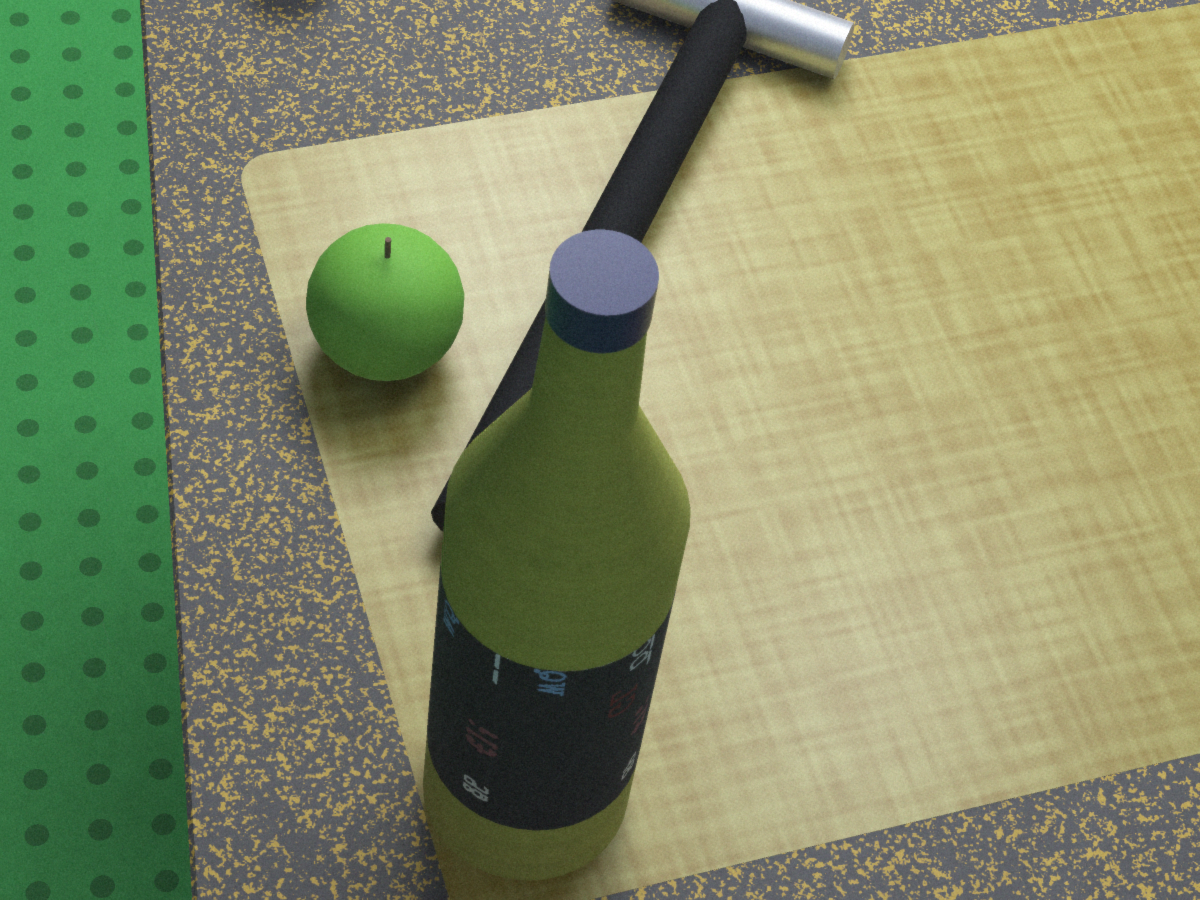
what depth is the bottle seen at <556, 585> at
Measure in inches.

30.0

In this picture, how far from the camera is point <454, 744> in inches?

34.0

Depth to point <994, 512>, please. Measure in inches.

40.6

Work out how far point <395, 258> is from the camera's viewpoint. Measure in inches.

39.5

